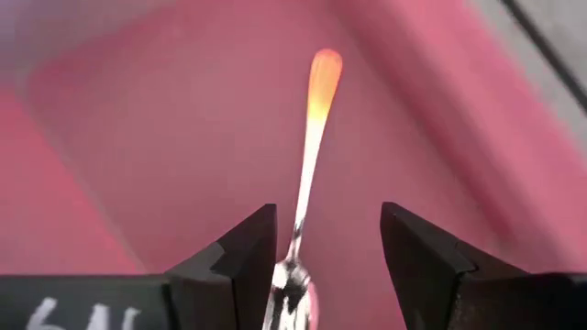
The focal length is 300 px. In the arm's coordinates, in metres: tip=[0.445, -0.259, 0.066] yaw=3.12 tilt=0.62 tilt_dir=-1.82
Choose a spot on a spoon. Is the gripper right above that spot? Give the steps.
Spoon: at (312, 137)
Going straight down, the gripper lands at: (298, 224)
Offset right in the image ≈ 0.008 m
Offset up in the image ≈ 0.050 m
Image right, in the arm's axes = (cos(yaw), sin(yaw)) = (cos(3.12), sin(3.12)) = (-1.000, 0.022)
Image up, in the arm's axes = (-sin(yaw), cos(yaw)) = (-0.022, -1.000)
Move = offset right × image right + offset up × image up = 0.008 × (-1.000, 0.022) + 0.050 × (-0.022, -1.000) = (-0.009, -0.050) m
Goal = tip + move = (0.445, -0.259) + (-0.009, -0.050) = (0.436, -0.309) m
Length of the move = √((-0.009)² + (-0.050)²) = 0.051 m
Lined up (within 0.02 m)? 0.051 ≥ 0.02, so no
